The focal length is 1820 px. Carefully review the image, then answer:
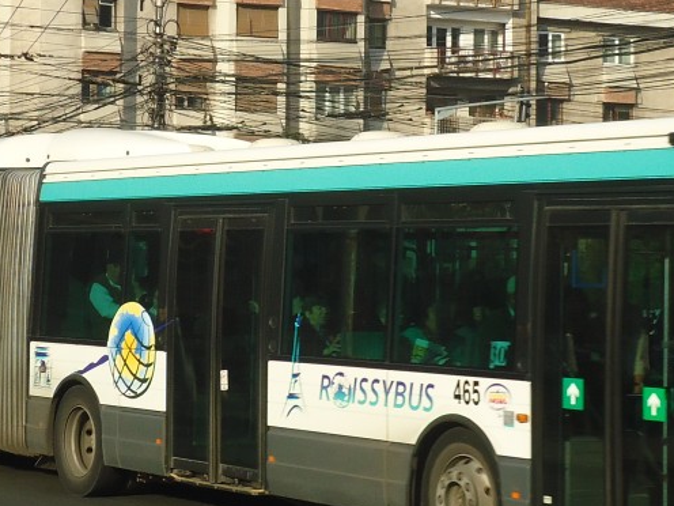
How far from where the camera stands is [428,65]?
181 feet

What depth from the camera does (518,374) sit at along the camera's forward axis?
36.7 feet

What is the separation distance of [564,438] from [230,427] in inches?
151

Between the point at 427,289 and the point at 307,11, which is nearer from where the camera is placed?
the point at 427,289

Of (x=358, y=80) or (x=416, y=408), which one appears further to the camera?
(x=358, y=80)

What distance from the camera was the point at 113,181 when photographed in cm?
1569

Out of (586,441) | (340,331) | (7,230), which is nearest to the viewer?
(586,441)

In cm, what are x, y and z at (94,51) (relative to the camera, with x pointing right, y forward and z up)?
(-741, 5512, 616)

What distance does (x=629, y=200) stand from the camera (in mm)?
10517

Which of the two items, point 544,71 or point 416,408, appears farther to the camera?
point 544,71

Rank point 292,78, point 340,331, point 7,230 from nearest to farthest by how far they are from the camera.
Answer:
point 340,331, point 7,230, point 292,78

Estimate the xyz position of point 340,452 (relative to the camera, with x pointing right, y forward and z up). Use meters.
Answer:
(0.02, 12.76, -1.39)

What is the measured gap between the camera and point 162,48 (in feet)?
116

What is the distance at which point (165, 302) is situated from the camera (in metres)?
14.8

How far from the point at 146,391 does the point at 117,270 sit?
1.18 meters

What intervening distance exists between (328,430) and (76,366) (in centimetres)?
378

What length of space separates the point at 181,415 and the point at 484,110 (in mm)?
47134

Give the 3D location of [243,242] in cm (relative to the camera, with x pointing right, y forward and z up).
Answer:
(-72, 1396, 8)

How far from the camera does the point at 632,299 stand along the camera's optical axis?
1040 cm

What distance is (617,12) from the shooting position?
64.9m

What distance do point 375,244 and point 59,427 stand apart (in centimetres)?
475

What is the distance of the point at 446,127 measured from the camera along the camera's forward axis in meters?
61.6

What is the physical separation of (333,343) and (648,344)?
327 centimetres
